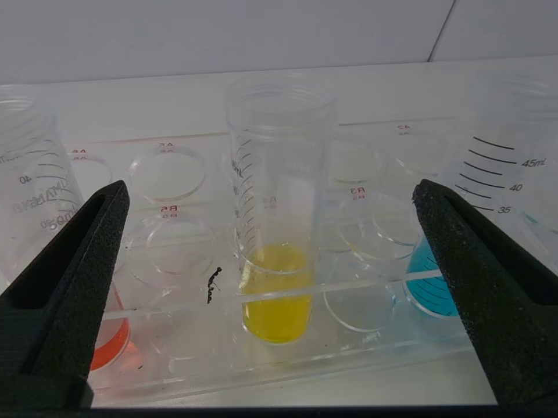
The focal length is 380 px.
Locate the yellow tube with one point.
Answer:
(278, 233)

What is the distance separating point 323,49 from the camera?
12.75 inches

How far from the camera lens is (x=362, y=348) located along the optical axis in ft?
0.619

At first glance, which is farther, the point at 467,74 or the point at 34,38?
the point at 467,74

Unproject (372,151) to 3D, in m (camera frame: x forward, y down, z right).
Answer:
(0.281, -0.042, 0.068)

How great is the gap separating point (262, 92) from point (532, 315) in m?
0.257

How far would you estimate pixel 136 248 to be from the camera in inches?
8.14

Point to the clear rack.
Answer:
(176, 341)

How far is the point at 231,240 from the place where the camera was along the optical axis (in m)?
0.218

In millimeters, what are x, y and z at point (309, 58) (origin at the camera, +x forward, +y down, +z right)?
(329, -131, 26)

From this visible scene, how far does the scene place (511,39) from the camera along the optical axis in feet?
1.153

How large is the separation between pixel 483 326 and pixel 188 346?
129 mm

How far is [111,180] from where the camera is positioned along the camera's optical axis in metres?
0.240

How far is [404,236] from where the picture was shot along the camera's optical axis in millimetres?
236

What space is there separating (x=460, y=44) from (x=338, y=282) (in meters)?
0.266

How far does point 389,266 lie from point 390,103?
0.520 ft

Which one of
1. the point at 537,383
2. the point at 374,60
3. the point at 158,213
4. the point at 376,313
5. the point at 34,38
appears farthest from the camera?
the point at 374,60

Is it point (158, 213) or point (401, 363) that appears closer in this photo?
point (401, 363)

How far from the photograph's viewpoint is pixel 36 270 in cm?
7.9
